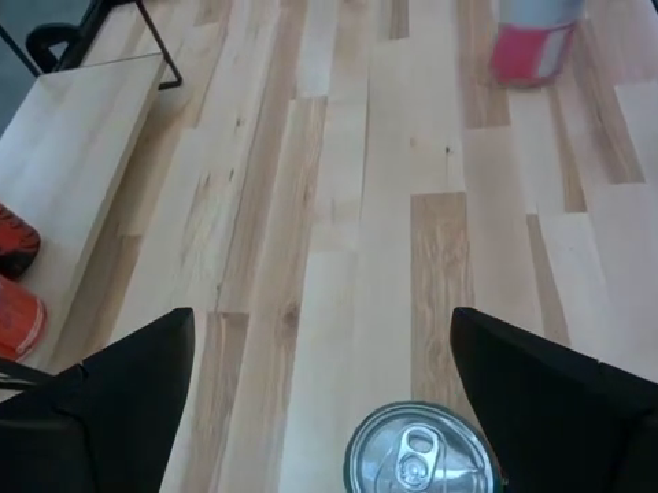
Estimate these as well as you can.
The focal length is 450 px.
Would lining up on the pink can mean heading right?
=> yes
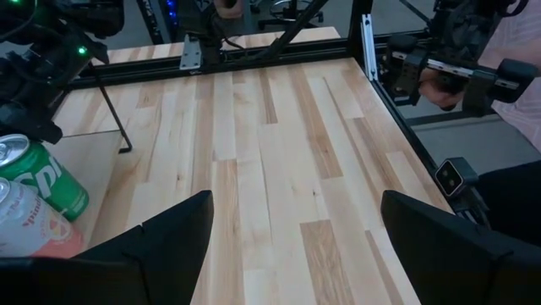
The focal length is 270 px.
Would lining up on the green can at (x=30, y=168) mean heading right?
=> no
